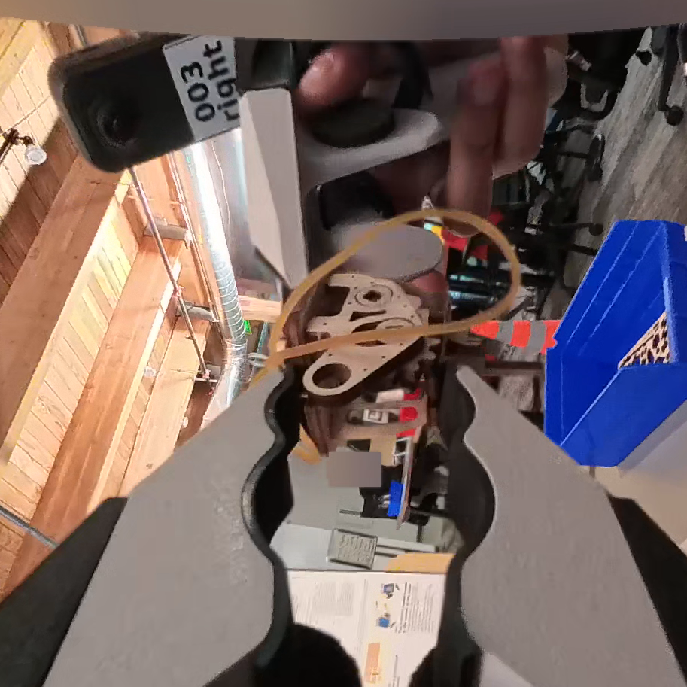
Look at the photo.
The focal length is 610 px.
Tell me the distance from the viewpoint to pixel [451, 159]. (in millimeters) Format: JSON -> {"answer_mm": 227}
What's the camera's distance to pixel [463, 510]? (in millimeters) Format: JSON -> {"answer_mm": 100}
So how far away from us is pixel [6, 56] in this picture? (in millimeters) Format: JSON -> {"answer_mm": 3327}
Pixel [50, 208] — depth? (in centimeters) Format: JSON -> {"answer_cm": 445.8}
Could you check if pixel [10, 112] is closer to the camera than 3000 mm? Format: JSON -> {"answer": false}
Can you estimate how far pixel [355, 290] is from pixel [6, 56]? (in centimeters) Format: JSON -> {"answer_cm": 381.5}
